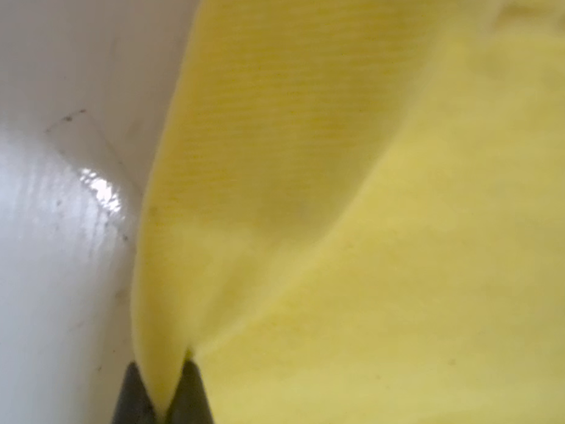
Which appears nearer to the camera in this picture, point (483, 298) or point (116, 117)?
point (116, 117)

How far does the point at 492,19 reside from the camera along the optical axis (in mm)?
101

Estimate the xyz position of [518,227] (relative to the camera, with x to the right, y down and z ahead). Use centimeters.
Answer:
(6.5, 0.2, 14.5)

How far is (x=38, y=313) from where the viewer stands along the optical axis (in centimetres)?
11.8

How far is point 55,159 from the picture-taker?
93mm

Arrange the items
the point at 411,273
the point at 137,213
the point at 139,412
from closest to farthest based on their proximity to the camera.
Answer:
1. the point at 139,412
2. the point at 137,213
3. the point at 411,273

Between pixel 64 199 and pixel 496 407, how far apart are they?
0.578 ft

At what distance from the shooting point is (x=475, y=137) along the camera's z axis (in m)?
0.120

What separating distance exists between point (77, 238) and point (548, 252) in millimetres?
143

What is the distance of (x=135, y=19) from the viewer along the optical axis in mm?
82

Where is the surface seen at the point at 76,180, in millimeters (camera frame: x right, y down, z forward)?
(-54, -7, 99)

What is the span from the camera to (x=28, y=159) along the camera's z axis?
9.0cm

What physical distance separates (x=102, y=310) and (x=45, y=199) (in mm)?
43

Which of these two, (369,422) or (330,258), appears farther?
(369,422)

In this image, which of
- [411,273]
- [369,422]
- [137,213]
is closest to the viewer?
[137,213]

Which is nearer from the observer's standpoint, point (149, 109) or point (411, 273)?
point (149, 109)

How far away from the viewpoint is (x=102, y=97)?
0.293ft

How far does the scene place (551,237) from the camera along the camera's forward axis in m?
0.152

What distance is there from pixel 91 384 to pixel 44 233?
0.213 feet

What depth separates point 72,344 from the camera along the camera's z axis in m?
0.130

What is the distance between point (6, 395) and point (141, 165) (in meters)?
0.100

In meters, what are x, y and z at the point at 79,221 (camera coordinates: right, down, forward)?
(-0.056, 0.003, 0.106)

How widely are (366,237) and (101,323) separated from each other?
8.5cm
